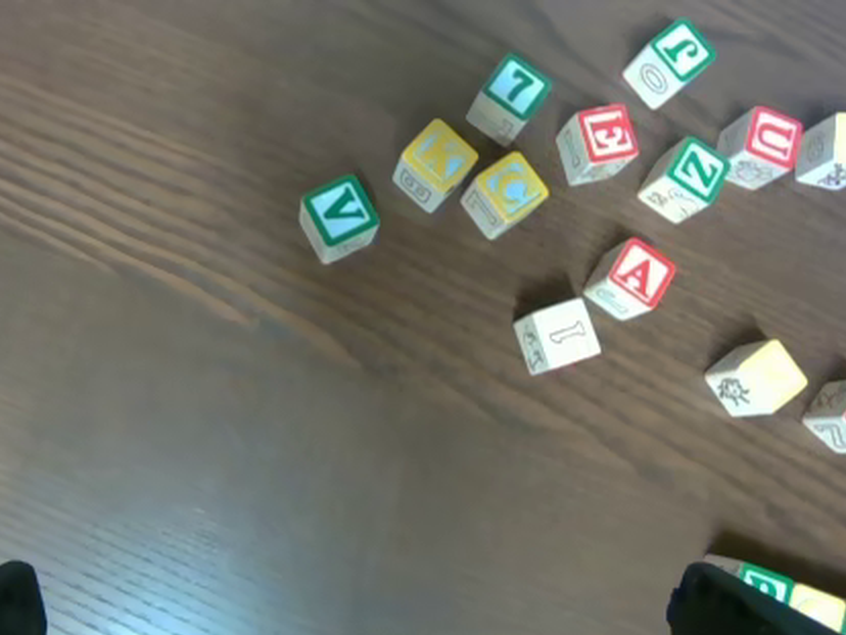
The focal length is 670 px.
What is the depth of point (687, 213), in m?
0.37
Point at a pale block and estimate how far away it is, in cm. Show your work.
Position in the image: (753, 378)
Edge pixels: (722, 405), (787, 356)
Size in the image = sqrt((787 - 722)^2 + (405 - 356)^2) = 81 px
Actual size: about 4.1 cm
Distance from the camera = focal length * actual size / size in the image = 670 * 4.1 / 81 = 33.9 cm
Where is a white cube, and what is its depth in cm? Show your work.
Position in the image: (554, 333)
Edge pixels: (522, 348), (590, 325)
Size in the image = sqrt((590 - 522)^2 + (348 - 325)^2) = 72 px
Actual size: about 3.5 cm
Distance from the camera = focal length * actual size / size in the image = 670 * 3.5 / 72 = 32.6 cm
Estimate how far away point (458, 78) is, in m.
0.38
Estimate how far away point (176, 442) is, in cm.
33.6
